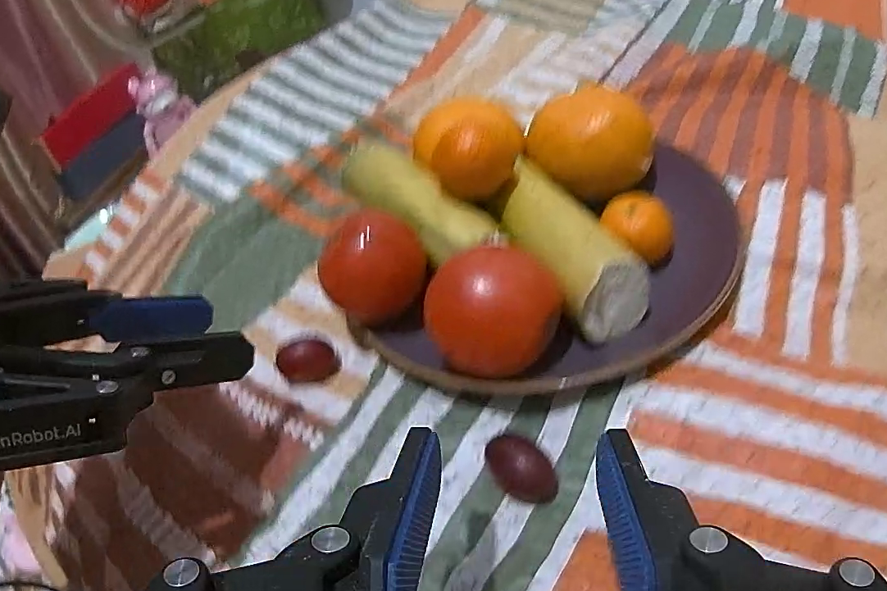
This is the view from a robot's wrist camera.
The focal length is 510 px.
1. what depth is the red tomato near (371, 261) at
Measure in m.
about 0.193 meters
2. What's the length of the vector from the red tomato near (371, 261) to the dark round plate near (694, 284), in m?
about 0.132 meters
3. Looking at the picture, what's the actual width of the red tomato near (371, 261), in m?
about 0.044 meters
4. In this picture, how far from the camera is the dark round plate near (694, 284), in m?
about 0.204 meters
